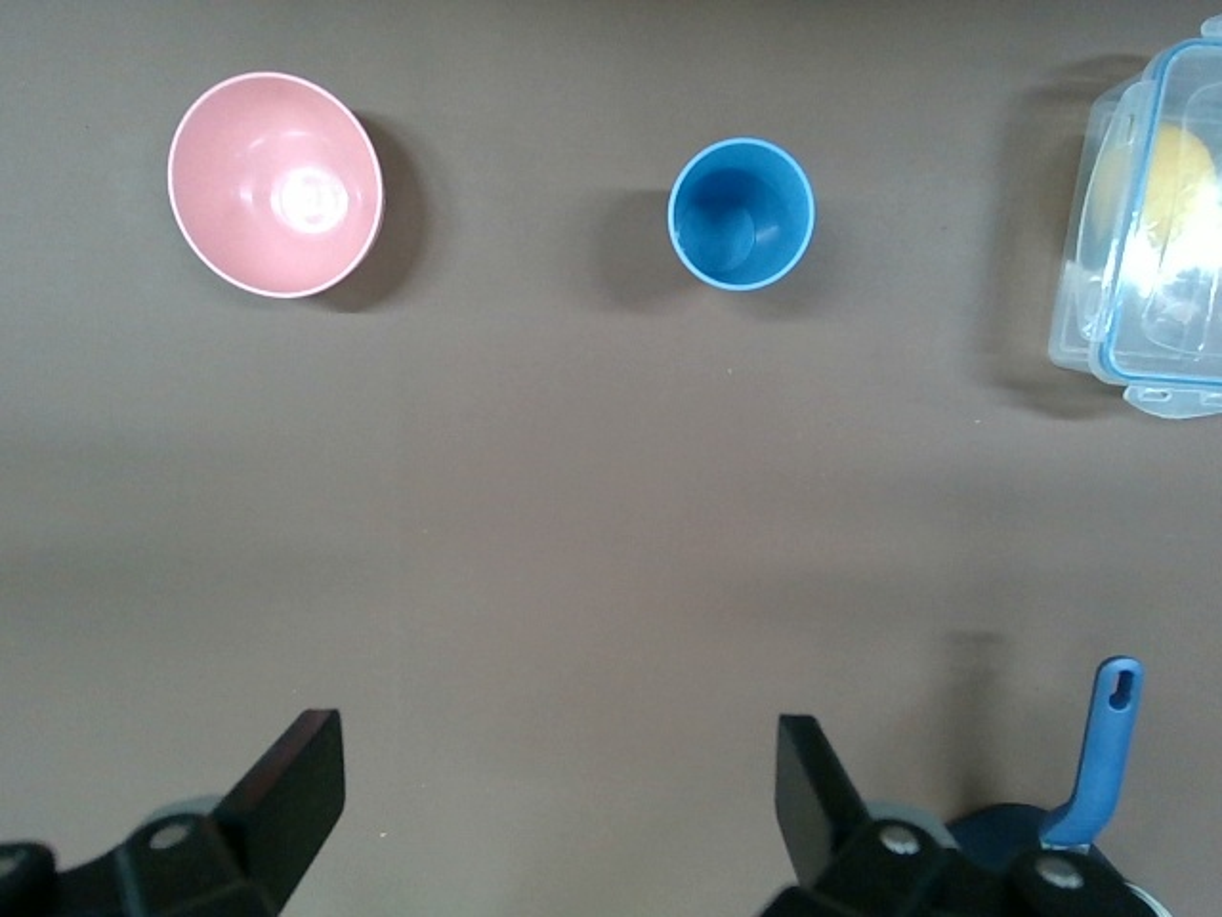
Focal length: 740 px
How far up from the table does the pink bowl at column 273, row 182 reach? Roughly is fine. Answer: Its top is 2 inches up.
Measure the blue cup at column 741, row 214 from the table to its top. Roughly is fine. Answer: It stands 4 inches high.
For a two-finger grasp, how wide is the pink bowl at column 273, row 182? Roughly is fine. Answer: Just about 5 inches.
